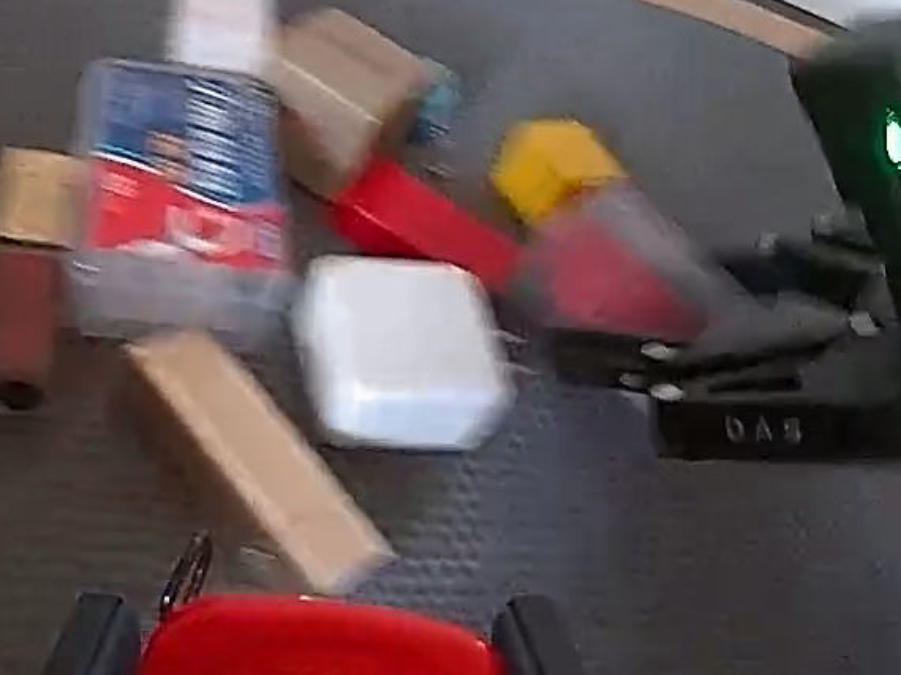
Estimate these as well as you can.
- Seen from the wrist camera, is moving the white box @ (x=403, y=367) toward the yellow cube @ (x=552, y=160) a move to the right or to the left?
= right
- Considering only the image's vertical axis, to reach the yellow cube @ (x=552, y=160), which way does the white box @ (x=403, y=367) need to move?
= up
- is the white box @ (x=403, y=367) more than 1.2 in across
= Yes
